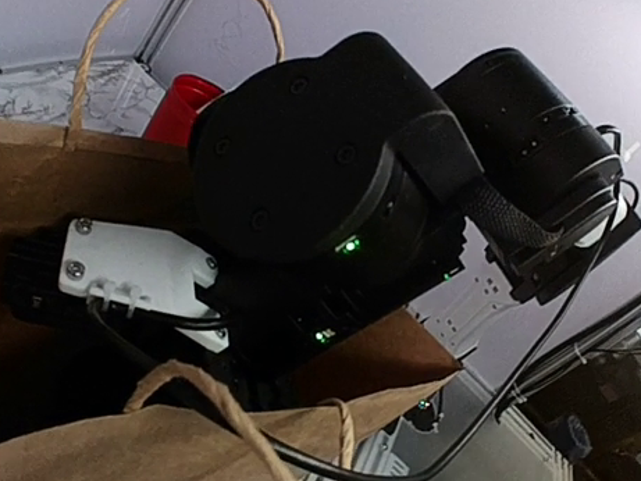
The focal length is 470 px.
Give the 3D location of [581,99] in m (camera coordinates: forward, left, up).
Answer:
(0.644, -0.410, 0.230)

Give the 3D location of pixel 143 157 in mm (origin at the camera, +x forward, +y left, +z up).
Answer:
(187, 74, 35)

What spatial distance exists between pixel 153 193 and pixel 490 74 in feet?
0.503

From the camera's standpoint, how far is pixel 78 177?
0.576 ft

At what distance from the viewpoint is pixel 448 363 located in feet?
0.866

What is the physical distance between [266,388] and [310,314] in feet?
0.148

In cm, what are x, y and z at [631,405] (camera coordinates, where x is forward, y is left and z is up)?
(264.6, -218.4, -113.3)

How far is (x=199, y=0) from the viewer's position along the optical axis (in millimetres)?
832

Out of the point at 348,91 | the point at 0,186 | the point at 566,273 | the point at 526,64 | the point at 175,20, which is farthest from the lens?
the point at 175,20

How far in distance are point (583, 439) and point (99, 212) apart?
318.4cm

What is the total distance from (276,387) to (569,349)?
75.8cm

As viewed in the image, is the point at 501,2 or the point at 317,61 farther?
the point at 501,2

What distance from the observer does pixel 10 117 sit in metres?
0.541

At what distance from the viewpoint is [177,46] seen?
0.883m

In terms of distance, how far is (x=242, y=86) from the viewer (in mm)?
127

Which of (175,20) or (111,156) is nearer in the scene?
(111,156)

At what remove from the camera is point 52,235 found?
6.66 inches

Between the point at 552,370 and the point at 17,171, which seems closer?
the point at 17,171

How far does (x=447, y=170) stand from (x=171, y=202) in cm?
13.2

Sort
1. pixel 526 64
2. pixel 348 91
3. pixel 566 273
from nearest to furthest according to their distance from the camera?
pixel 348 91 < pixel 526 64 < pixel 566 273

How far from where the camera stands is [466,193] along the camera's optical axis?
142 mm

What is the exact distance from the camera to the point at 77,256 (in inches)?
6.39

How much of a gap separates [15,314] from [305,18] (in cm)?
75.4
